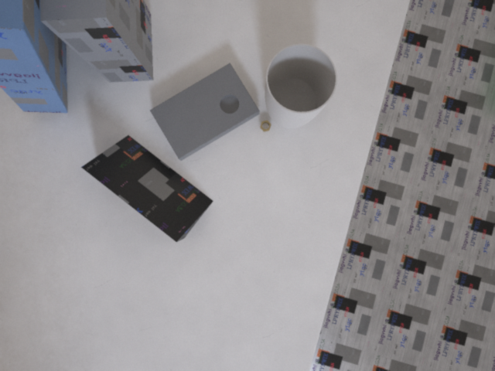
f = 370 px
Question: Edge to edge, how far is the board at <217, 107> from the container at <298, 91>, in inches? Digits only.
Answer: 0.3

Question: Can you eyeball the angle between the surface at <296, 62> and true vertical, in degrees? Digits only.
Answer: 2

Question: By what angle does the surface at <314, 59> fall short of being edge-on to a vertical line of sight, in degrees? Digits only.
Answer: 1

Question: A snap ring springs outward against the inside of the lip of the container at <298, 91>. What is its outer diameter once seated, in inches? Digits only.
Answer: 2.1

